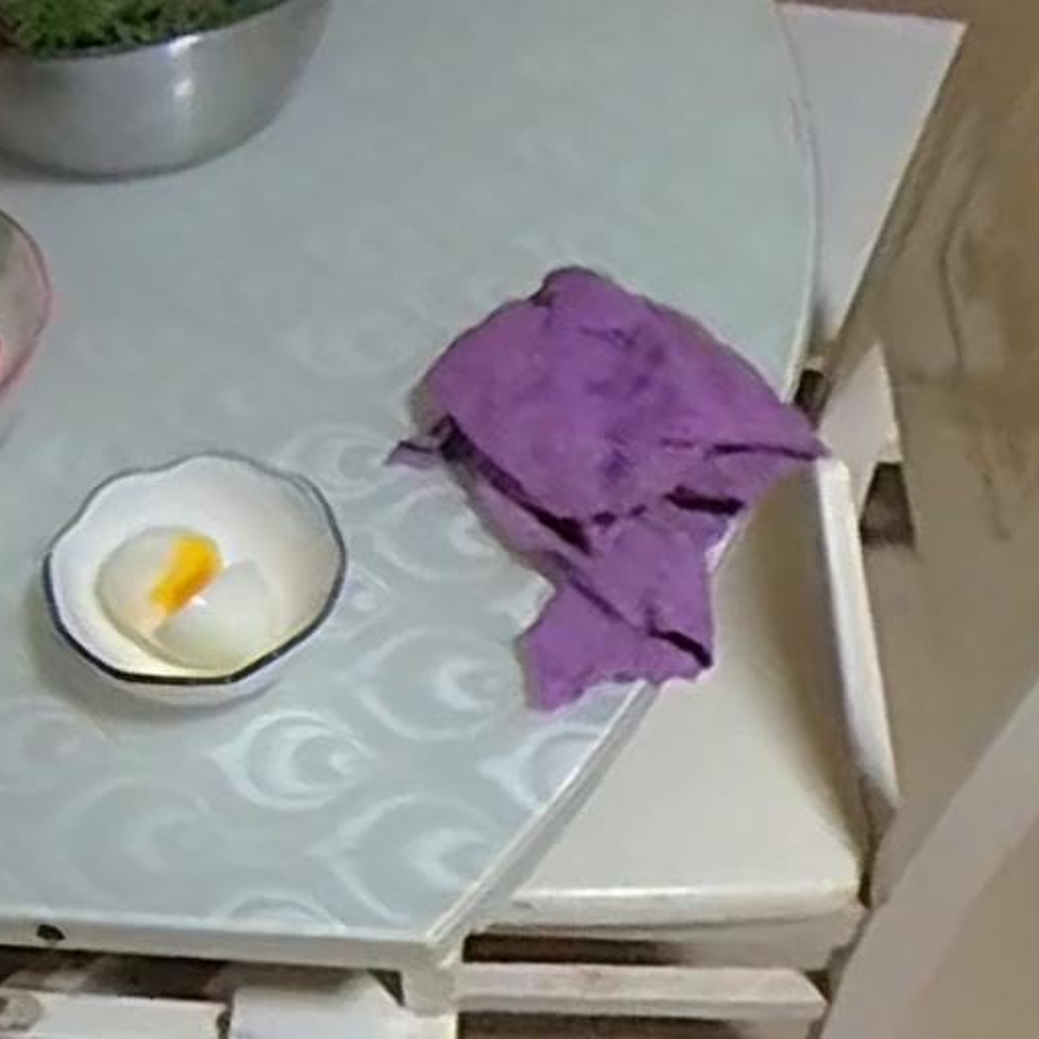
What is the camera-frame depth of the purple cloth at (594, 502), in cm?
60.3
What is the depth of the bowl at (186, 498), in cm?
56.2
